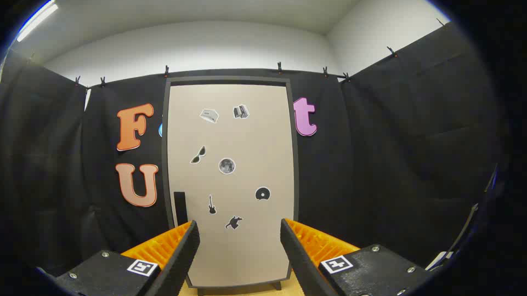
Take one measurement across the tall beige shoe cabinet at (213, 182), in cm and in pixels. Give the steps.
Actual size ≈ 33.4 cm
Opposite edges: (167, 183), (295, 181)
Apparent size = √((295 − 167)² + (183 − 181)²) = 128 px
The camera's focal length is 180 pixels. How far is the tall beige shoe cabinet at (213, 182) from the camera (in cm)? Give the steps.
Depth = focal length × actual size ÷ apparent size = 180 × 33.4 ÷ 128 = 47.0 cm
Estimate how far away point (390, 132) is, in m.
0.77
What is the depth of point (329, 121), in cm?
108.6
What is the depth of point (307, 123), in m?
1.07
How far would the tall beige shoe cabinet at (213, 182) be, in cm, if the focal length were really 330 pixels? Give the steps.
Depth = focal length × actual size ÷ apparent size = 330 × 33.4 ÷ 128 = 86.1 cm
